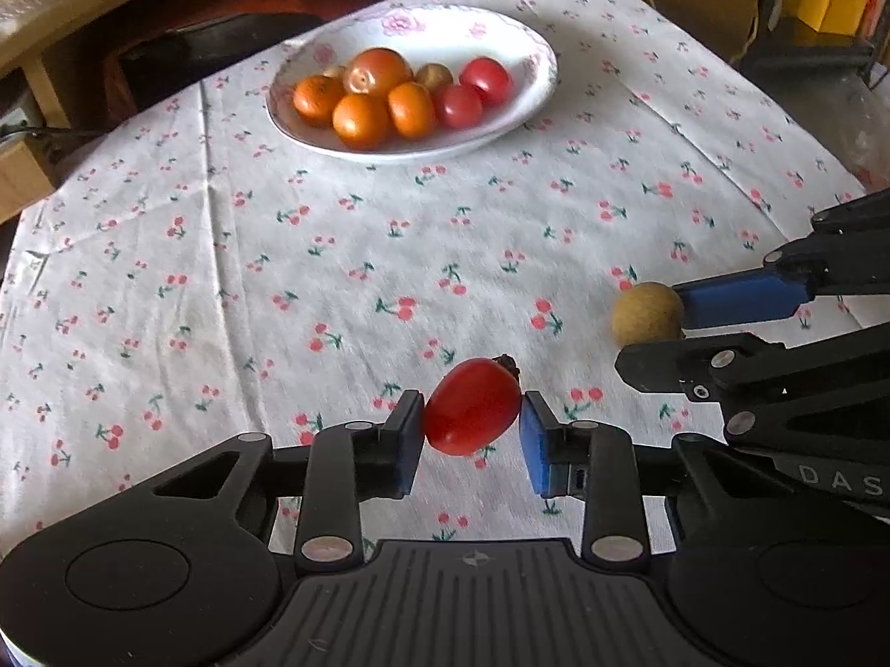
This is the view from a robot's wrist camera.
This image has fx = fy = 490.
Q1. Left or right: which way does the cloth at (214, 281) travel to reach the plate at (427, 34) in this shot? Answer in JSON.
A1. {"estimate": "right"}

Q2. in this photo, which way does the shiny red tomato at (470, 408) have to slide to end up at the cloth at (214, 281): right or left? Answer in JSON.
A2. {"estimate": "left"}

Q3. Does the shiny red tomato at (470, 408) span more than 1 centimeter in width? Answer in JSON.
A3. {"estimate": true}

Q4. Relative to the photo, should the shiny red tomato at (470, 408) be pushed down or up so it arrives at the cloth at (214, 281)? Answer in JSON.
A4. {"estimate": "up"}

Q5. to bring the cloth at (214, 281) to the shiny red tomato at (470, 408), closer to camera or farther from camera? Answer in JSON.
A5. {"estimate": "closer"}

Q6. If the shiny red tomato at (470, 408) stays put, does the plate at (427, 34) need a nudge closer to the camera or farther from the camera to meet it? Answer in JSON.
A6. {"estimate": "closer"}

